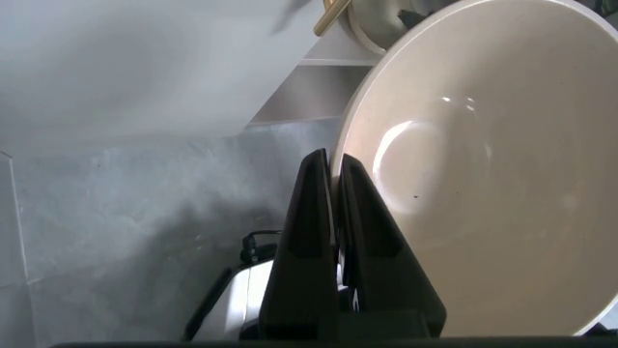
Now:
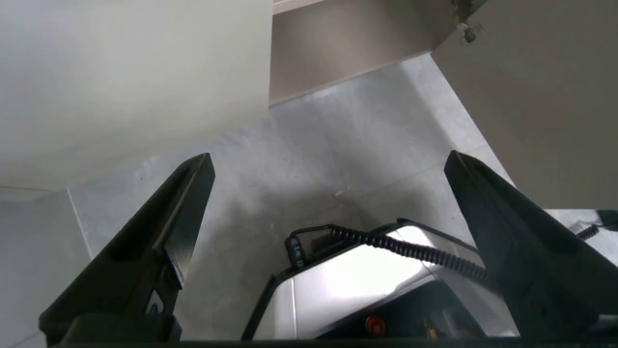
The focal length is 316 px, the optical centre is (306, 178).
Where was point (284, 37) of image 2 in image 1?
hidden
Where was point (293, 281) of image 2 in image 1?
[249, 272]
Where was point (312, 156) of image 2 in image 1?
[263, 177]
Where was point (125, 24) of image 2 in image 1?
[219, 53]
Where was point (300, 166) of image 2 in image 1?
[252, 184]
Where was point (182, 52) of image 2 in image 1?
[231, 76]
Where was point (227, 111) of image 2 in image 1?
[217, 123]
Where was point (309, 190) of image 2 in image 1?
[255, 206]
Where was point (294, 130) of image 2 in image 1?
[252, 152]
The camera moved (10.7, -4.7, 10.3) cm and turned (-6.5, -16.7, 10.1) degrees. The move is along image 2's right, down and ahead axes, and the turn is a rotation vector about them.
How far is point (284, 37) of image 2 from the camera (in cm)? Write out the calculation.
Match in image 1: hidden, so can't triangulate
Estimated depth ≈ 56.9 cm
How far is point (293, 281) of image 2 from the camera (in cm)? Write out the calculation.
Match in image 1: (249, 272)
Lens distortion: small
Corrected for the turn = (249, 272) rotated by (6.5, 16.7, -10.1) degrees = (356, 234)
Shift in x = 356 - 293 = 63 px
Pixels from centre = 356 - 306 = 50 px
Depth = (focal length × move right - pixels from centre × move ahead) / shift = (316 × 10.7 - 50 × 10.3) / 63 = (3381.2 - 515) / 63 = 2866.2 / 63 = 45.5 cm
